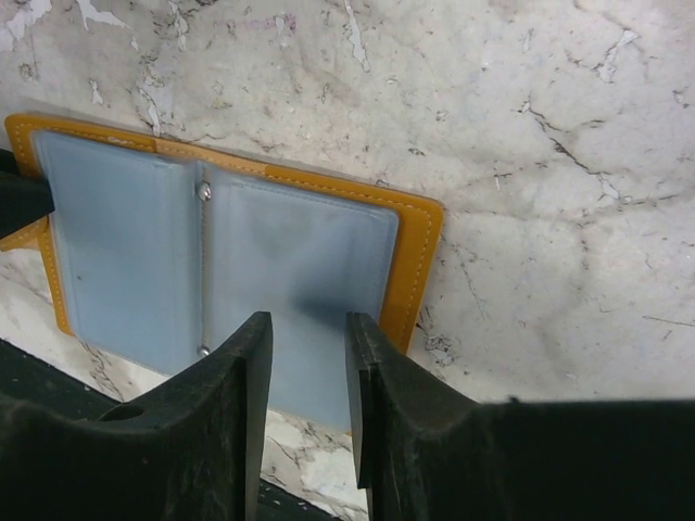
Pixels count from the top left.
in the picture how much farther away pixel [595, 141] is than pixel [182, 376]

Approximately 3.5 cm

Pixel [127, 455] closer than pixel [16, 376]? (Y/N)

Y

nearer the camera? pixel [66, 58] or pixel [73, 397]

Pixel [66, 58]

Tell me the distance from the viewpoint to pixel [21, 380].

Approximately 25.1 cm

Tell me the distance between pixel [16, 376] and pixel [73, 397].

Approximately 3.8 cm

dist pixel [21, 380] to pixel [595, 141]?

Approximately 29.3 cm

